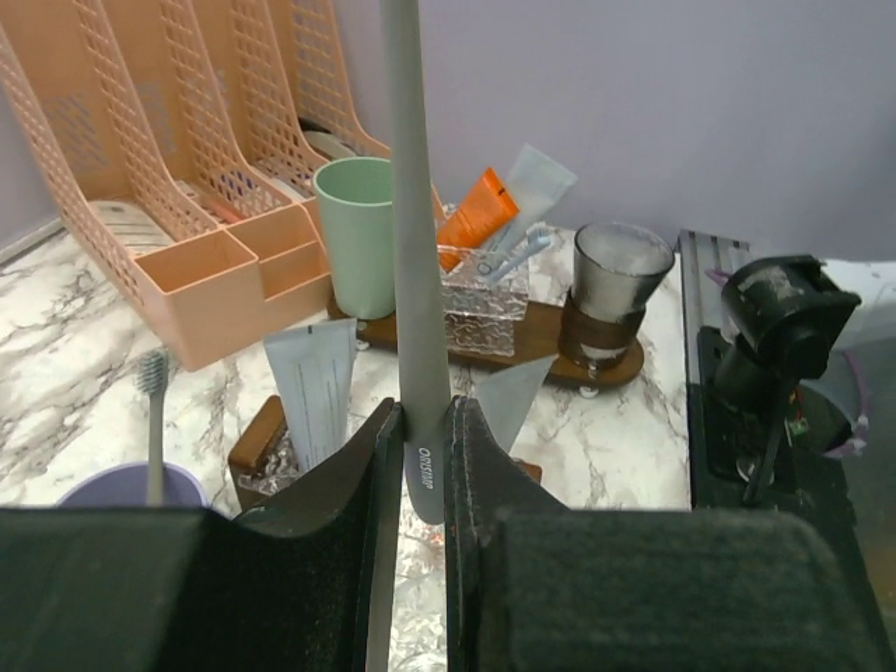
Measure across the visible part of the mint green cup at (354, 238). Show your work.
True size ≈ 14.2 cm
Edges: (352, 157), (357, 317)
Size in the image = √((357 - 352)² + (317 - 157)²) = 160 px
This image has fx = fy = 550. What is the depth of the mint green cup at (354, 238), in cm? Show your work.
Depth = focal length · true size / size in the image = 550 · 14.2 / 160 = 48.8 cm
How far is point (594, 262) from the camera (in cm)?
42.2
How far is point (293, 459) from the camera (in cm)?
34.8
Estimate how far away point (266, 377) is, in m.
0.488
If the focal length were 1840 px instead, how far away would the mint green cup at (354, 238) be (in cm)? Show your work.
Depth = focal length · true size / size in the image = 1840 · 14.2 / 160 = 163.3 cm
